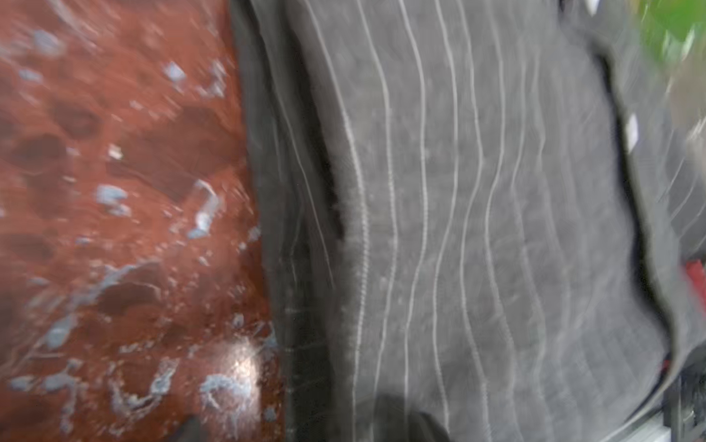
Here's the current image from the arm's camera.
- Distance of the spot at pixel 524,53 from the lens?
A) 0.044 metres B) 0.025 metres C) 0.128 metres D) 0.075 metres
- C) 0.128 metres
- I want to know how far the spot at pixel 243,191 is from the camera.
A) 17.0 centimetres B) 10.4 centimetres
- B) 10.4 centimetres
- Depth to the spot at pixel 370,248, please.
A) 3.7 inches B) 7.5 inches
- A) 3.7 inches
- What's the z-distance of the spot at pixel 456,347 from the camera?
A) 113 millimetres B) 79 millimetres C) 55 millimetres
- A) 113 millimetres
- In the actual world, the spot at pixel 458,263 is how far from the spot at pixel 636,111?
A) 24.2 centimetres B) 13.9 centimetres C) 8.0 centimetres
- B) 13.9 centimetres
